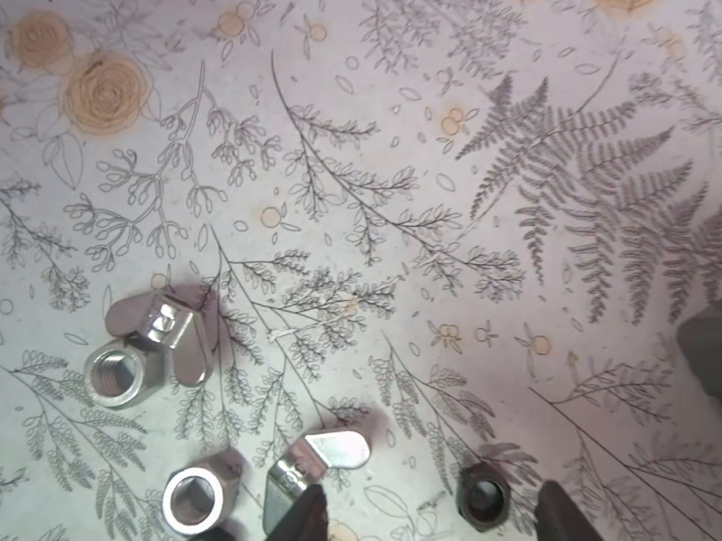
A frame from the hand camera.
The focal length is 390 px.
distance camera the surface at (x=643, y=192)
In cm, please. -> 17.2
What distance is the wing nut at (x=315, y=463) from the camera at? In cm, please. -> 15.9
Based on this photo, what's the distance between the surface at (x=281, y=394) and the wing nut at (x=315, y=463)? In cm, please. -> 3.3
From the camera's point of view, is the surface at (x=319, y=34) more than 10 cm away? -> yes
